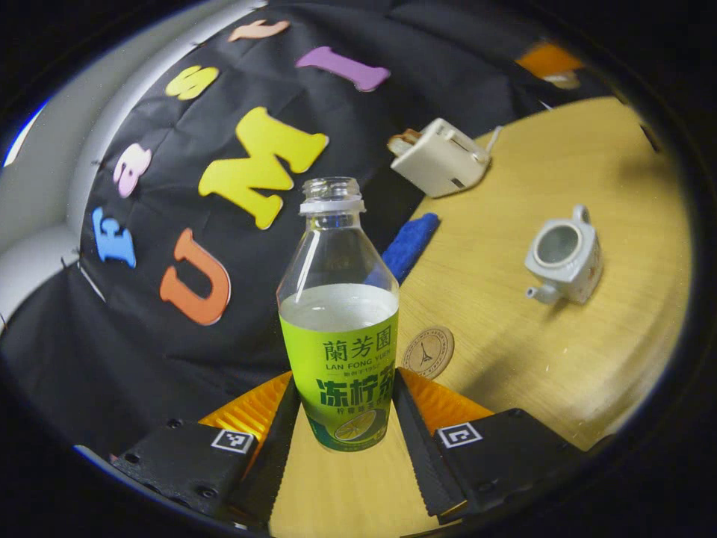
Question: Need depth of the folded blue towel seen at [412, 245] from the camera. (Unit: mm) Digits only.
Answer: 497

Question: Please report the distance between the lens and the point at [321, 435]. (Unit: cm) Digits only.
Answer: 11.0

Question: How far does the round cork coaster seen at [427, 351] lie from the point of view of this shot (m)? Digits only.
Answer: 0.284

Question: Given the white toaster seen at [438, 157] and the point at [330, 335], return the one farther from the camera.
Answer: white toaster seen at [438, 157]

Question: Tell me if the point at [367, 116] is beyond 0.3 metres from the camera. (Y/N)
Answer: Y

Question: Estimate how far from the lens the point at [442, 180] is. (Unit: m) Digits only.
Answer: 0.446

